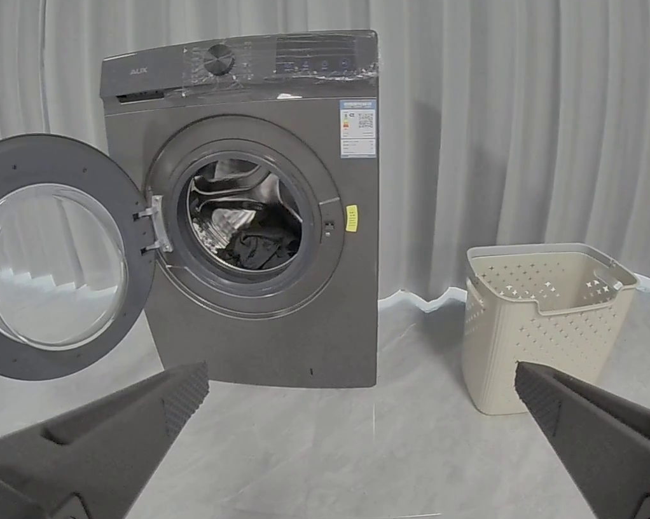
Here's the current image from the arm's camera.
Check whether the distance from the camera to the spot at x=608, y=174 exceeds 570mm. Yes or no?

Yes.

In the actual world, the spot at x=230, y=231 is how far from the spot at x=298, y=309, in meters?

0.393

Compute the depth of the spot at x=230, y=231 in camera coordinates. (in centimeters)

100.5

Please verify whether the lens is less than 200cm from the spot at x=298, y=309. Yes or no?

Yes.

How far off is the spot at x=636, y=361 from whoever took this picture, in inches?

29.3

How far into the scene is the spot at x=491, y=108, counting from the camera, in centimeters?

88.9

